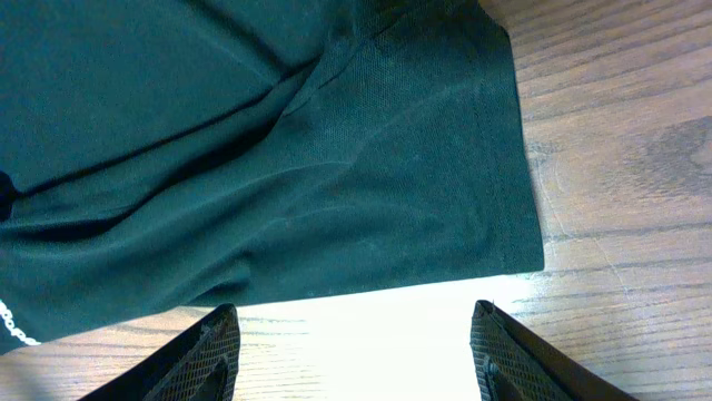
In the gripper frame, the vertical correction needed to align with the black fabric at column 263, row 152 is 7 mm up.
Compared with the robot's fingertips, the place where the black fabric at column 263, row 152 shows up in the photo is higher.
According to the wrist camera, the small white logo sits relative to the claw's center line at 174 mm down.
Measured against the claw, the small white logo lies left.
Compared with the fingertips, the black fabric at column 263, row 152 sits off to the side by 54 mm to the left.
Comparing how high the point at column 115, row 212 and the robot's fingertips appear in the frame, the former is higher.
